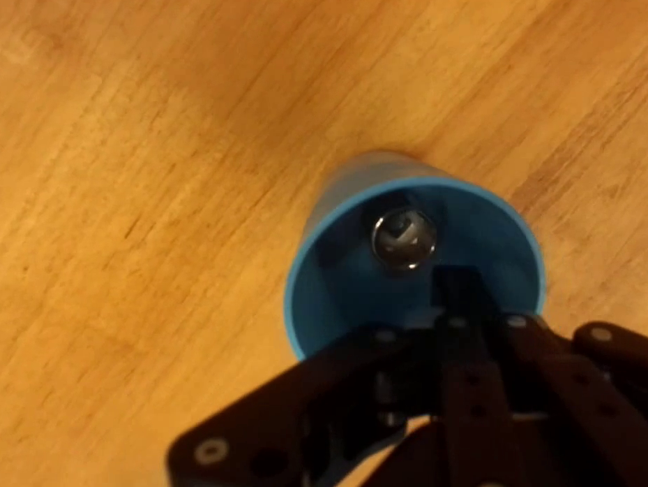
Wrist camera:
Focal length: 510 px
Need the farther of the spot at (466, 473) and the silver block at (404, 239) from the camera.
Answer: the silver block at (404, 239)
At what distance from the camera does the spot at (245, 302) appear?
Answer: ~237mm
Can you see whether the spot at (180, 21) or the spot at (588, 202) is farther from the camera?
Answer: the spot at (588, 202)
Please tell me whether the spot at (333, 179) or the spot at (251, 273) is farther from the camera.
Answer: the spot at (251, 273)
How much is the distance from the spot at (602, 306) to the silver block at (404, 239)?
Answer: ~117mm
does the spot at (602, 306) exceed 200mm in distance from the camera
Answer yes or no.
Answer: yes
The spot at (180, 21) and the spot at (466, 473): distance?
Answer: ~179mm
